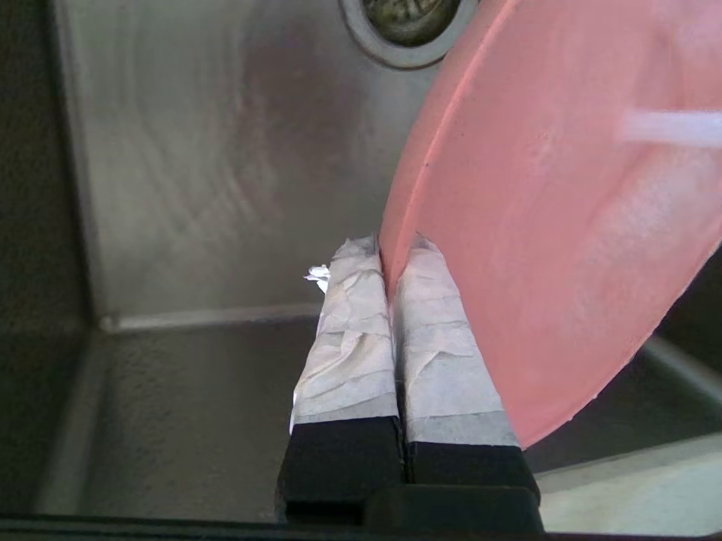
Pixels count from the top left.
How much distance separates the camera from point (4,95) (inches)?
8.4 inches
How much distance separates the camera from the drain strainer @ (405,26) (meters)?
0.377 meters
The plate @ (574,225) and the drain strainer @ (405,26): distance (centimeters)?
26.3 centimeters
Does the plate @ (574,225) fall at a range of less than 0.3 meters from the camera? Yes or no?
yes
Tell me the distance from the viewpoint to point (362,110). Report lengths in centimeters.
39.2 centimeters
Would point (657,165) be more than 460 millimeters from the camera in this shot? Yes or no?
no
